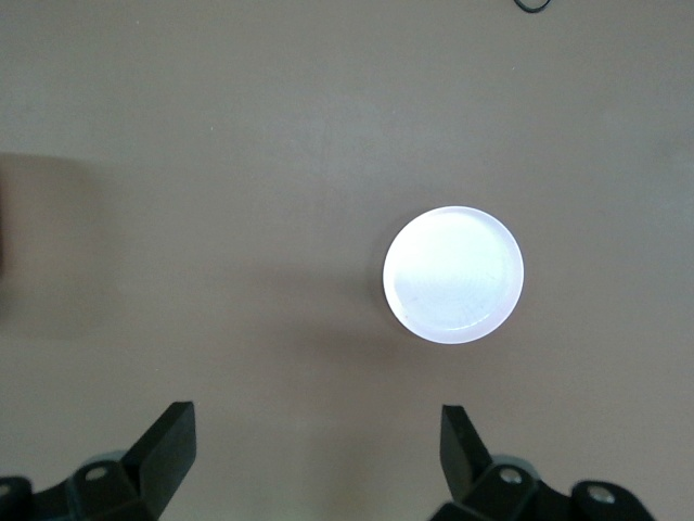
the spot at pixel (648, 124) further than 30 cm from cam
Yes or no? Yes.
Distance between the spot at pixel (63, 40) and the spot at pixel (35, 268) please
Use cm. 30.9 cm.
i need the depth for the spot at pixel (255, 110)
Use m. 0.549 m.
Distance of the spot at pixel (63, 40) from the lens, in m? 0.542 m.
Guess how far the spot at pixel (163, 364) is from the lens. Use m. 0.600 m.
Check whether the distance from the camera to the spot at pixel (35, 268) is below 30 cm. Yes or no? No.
